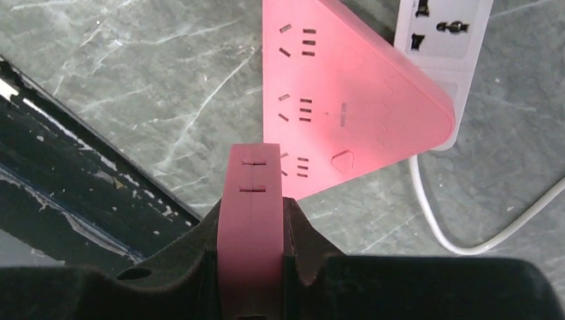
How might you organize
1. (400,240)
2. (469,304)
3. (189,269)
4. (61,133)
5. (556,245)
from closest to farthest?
(469,304) < (189,269) < (61,133) < (400,240) < (556,245)

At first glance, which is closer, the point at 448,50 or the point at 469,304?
the point at 469,304

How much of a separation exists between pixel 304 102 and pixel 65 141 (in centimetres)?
18.1

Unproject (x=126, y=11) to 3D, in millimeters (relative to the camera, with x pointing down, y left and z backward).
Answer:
(-94, 99, -230)

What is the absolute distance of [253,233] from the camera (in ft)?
0.315

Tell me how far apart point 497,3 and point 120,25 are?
0.249 metres

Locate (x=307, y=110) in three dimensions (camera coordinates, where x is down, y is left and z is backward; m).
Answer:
(-0.031, -0.015, -0.232)

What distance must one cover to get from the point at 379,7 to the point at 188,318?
0.230m

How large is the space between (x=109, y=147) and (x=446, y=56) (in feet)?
0.794

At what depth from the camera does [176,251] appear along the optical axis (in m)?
0.088

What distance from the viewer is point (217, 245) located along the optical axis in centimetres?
9.3

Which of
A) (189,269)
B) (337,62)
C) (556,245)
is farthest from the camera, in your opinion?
(556,245)

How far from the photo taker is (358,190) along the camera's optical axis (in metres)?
0.319

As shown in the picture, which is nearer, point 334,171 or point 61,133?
point 334,171

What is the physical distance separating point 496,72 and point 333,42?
0.472 feet

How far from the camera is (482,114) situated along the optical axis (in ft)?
0.953

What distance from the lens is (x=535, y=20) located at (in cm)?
25.5

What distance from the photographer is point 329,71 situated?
0.710 feet

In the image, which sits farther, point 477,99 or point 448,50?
point 477,99

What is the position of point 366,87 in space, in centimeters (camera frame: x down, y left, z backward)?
(-4.2, -4.8, -21.5)

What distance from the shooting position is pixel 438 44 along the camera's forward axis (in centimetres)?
22.1

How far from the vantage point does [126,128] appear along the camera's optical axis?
0.271 meters

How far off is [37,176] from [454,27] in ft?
1.025
